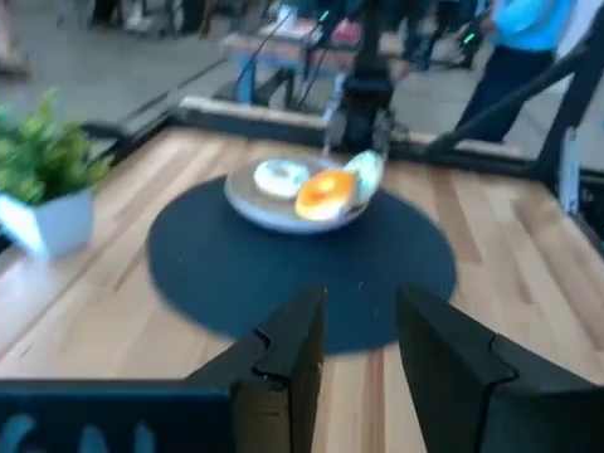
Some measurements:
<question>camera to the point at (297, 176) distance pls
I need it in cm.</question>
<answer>63.5 cm</answer>
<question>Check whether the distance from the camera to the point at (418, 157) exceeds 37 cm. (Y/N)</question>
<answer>Y</answer>
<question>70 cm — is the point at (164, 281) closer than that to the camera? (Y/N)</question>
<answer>Y</answer>
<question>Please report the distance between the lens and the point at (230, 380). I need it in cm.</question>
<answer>5.7 cm</answer>
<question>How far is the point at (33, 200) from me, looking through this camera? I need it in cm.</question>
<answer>41.7 cm</answer>
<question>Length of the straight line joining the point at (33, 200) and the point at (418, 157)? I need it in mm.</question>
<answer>667 mm</answer>
